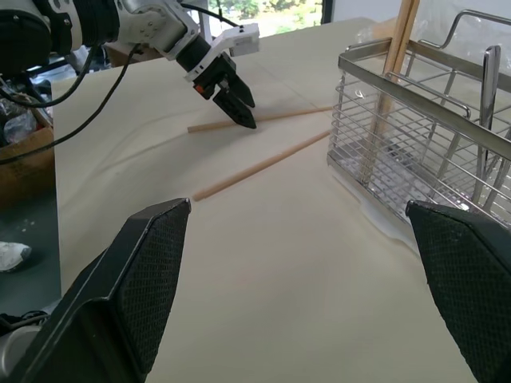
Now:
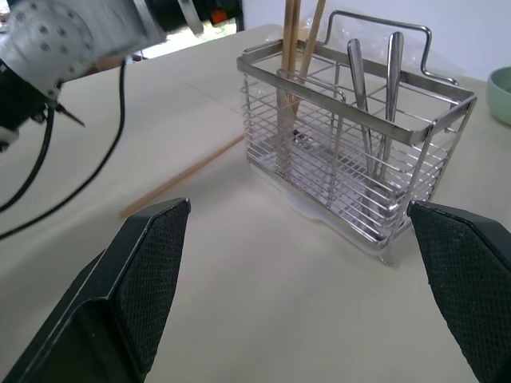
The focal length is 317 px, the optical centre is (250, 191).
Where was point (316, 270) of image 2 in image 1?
[391, 295]
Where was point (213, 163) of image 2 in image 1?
[290, 159]
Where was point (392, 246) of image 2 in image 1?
hidden
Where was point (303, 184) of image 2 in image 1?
[386, 197]
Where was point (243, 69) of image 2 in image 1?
[344, 66]
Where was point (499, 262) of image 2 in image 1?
on the gripper
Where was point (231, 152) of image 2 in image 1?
[309, 150]
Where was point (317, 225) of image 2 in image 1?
[397, 245]
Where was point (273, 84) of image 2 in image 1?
[378, 87]
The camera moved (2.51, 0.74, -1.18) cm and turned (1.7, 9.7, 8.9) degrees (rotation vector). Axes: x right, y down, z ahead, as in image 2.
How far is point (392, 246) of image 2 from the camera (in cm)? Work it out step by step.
In image 1: hidden, so can't triangulate
Estimated depth: about 30.0 cm
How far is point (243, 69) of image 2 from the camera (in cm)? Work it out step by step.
In image 1: (344, 66)
Lens distortion: small
Corrected for the turn = (344, 66) rotated by (-1.7, -9.7, -8.9) degrees = (269, 72)
Parallax in x = 269 - 243 = 26 px
Pixels from centre = 269 - 250 = 19 px
Depth = (focal length * move right - pixels from centre * move ahead) / parallax = (317 * 2.51 - 19 * (-1.18)) / 26 = (795.67 - (-22.42)) / 26 = 818.09 / 26 = 31.5 cm
